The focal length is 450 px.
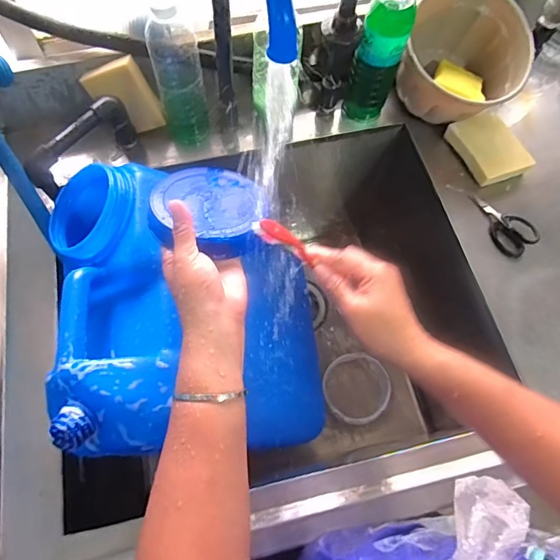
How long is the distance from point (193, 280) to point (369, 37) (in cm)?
38.7

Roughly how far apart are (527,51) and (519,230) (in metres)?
0.240

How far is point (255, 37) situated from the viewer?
0.512 meters

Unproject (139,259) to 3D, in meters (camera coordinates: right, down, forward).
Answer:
(-0.157, -0.024, 0.489)

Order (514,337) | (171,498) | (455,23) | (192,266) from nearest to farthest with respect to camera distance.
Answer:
(171,498), (192,266), (514,337), (455,23)

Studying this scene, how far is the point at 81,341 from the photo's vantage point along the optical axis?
0.448 m

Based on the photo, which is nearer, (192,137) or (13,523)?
(13,523)

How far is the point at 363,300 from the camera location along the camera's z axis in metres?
0.410

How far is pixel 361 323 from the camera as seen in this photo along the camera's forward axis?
0.409 m

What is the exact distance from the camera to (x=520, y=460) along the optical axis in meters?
0.377

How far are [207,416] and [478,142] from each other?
1.703 ft

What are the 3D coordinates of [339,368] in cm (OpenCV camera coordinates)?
(11.2, 16.8, 89.0)

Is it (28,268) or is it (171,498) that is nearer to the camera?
(171,498)

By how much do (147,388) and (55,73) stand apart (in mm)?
466

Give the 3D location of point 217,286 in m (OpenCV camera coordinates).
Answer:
(-0.054, 0.005, 0.385)

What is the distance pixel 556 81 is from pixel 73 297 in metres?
0.837

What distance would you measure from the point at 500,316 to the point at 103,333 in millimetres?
469

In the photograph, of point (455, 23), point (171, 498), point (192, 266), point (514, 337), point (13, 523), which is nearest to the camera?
point (171, 498)

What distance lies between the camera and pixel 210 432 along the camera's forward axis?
0.353 m

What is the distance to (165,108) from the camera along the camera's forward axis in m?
0.596

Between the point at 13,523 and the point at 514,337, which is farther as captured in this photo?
the point at 514,337

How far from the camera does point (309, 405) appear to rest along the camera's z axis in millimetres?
667

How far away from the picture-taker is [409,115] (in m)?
0.658
